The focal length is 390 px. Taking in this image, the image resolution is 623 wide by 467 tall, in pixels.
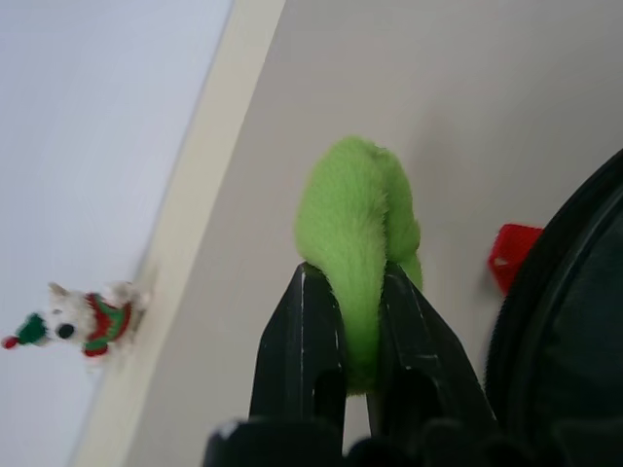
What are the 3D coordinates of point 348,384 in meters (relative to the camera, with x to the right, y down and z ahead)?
(0.006, 0.026, 0.067)

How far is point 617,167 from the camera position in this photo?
109 millimetres

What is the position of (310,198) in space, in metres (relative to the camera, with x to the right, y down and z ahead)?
(0.000, -0.008, 0.086)

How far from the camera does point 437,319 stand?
0.222 feet

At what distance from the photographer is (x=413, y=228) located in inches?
3.89

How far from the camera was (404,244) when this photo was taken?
0.095 m

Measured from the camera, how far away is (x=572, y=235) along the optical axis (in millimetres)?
112

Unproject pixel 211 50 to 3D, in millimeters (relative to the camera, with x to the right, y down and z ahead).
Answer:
(-147, -275, 564)

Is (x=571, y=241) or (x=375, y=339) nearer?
(x=375, y=339)

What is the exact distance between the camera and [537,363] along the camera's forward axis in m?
0.111

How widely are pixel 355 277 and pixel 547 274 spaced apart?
76mm

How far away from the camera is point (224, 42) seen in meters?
0.516

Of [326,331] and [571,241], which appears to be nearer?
[326,331]

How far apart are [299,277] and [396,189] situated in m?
0.034

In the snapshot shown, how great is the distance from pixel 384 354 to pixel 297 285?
21 millimetres

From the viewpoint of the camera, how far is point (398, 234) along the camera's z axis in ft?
0.307

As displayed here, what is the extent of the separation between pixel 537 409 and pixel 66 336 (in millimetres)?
394

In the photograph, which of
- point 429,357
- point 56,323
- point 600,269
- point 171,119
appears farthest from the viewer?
point 171,119

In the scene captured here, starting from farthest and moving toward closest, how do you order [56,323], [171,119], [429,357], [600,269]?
[171,119] > [56,323] > [600,269] > [429,357]

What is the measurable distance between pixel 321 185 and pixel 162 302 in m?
0.416

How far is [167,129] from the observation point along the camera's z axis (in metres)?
0.563

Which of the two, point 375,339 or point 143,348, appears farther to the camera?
point 143,348

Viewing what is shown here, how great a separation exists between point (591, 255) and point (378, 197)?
7.2 centimetres
